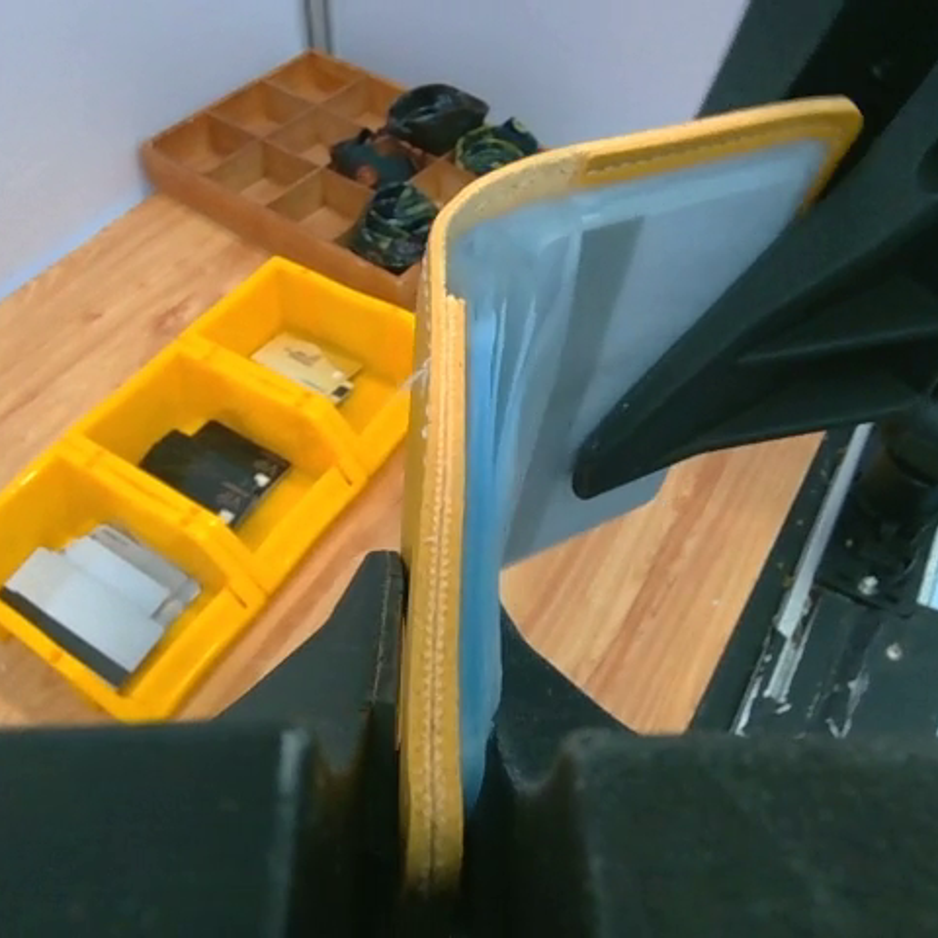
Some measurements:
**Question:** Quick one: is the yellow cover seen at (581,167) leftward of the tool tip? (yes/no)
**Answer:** no

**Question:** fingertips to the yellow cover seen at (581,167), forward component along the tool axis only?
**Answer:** 0.02 m more.

